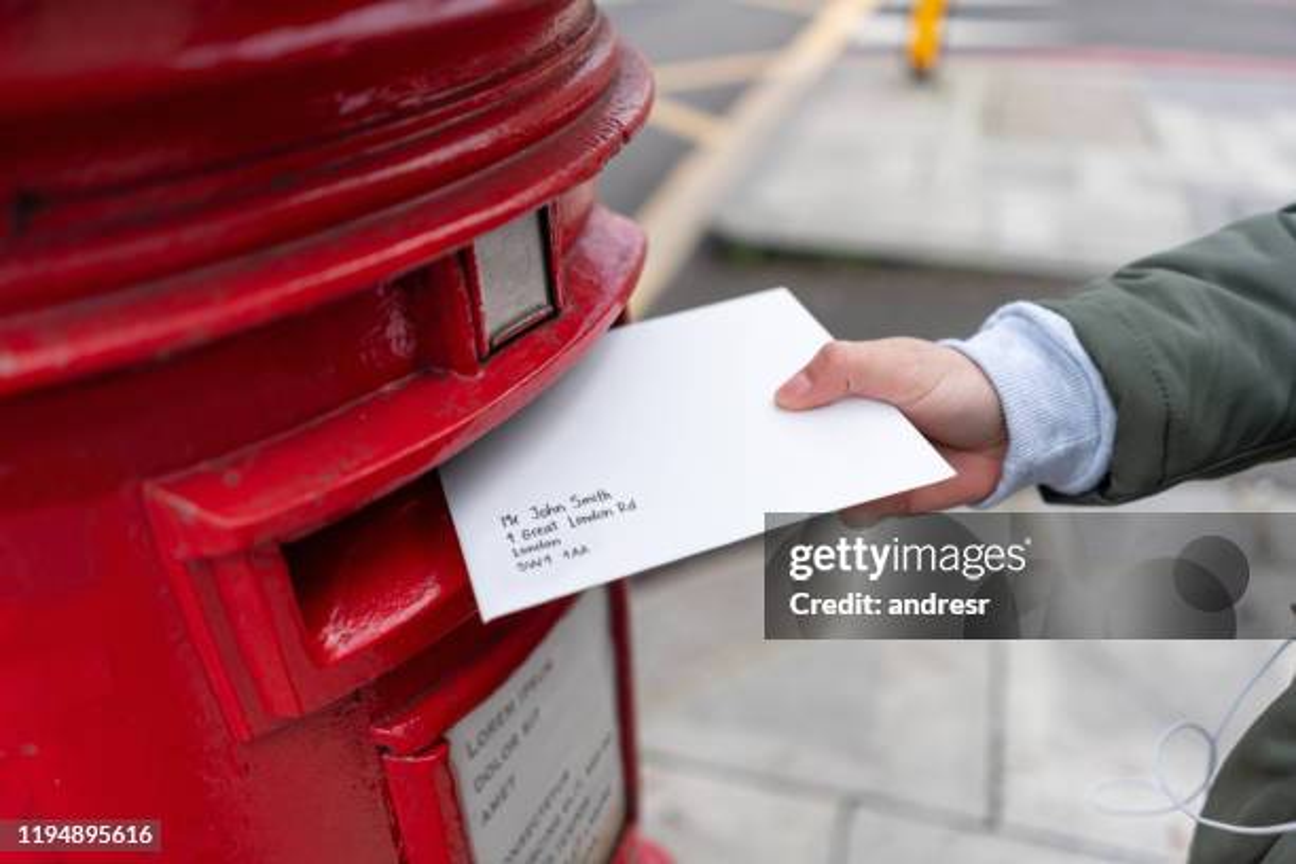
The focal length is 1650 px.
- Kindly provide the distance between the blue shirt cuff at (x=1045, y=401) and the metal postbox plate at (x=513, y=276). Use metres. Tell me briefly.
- About 0.279 m.
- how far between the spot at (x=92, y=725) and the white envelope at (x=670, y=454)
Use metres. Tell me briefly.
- Around 0.255 m.
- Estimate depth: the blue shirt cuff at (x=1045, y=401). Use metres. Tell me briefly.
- It's 0.778 m away.
